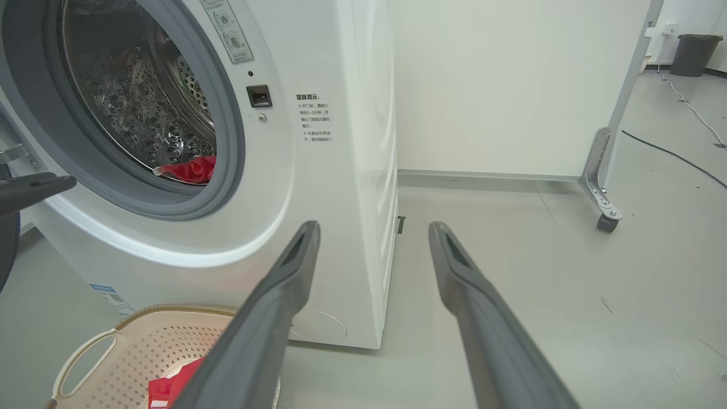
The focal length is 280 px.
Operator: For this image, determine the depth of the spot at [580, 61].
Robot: 64.7 cm
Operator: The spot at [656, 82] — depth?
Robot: 183.9 cm
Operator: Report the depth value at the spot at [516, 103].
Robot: 73.3 cm
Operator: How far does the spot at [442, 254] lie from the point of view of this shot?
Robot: 10.5 cm
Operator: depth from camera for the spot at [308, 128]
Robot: 27.3 cm
